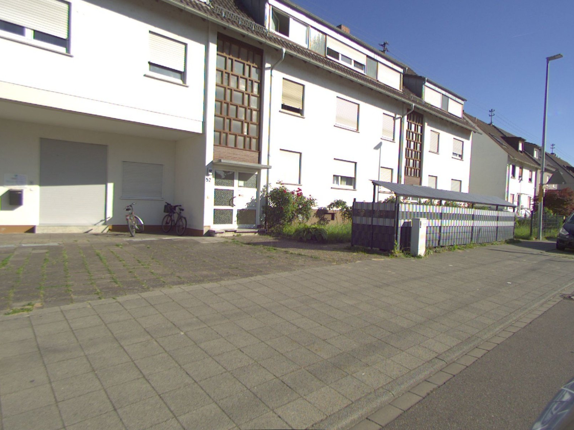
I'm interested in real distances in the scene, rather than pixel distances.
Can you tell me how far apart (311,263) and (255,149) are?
279 inches

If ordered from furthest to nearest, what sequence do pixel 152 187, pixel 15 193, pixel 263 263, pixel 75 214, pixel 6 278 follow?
pixel 152 187 > pixel 75 214 > pixel 15 193 > pixel 263 263 > pixel 6 278

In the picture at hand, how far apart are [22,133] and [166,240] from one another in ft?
19.0

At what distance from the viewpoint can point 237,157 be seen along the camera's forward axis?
12.8 metres

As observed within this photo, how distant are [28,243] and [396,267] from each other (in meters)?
8.87

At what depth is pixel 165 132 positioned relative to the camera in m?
12.3

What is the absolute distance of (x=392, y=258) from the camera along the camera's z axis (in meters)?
8.62

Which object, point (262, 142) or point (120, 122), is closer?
point (120, 122)

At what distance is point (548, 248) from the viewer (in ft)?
42.9

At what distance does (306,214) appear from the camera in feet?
46.6

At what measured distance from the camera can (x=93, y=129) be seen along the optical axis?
12.1 meters

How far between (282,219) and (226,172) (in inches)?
105

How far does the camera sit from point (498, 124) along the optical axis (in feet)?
133

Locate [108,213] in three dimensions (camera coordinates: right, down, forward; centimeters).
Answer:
(-625, -6, 1250)

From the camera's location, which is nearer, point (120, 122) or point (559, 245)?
point (120, 122)

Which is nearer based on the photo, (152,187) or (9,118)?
(9,118)

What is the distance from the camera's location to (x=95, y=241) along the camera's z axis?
970 cm

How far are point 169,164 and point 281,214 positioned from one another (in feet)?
15.4

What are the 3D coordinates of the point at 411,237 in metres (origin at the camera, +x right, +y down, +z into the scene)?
(3.39, 0.60, 9.69)

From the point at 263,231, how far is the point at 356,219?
4067 millimetres

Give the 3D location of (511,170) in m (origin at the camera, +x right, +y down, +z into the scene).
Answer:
(20.11, -3.85, 31.91)

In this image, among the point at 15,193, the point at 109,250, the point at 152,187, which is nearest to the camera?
the point at 109,250

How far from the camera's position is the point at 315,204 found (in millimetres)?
13890
